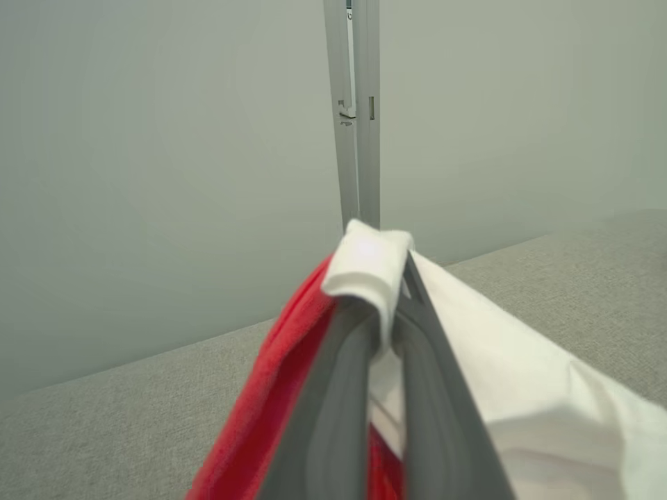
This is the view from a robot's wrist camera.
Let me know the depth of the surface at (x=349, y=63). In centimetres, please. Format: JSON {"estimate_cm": 48.0}
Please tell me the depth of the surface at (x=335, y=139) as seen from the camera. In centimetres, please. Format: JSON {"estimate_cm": 53.0}
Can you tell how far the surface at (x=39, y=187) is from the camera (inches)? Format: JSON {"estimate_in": 17.9}
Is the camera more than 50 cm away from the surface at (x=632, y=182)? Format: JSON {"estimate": true}
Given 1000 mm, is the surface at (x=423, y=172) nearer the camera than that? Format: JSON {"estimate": true}
